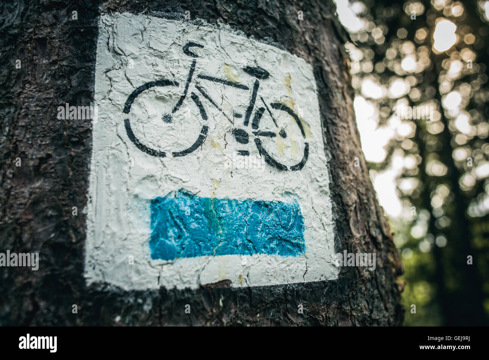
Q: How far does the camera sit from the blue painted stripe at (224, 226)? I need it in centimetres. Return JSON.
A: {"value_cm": 25.1}
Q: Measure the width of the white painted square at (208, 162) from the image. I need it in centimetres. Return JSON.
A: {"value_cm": 18.6}
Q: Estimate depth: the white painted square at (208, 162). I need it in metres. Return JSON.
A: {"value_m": 0.259}
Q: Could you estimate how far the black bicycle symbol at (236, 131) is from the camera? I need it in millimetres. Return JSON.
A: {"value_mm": 275}
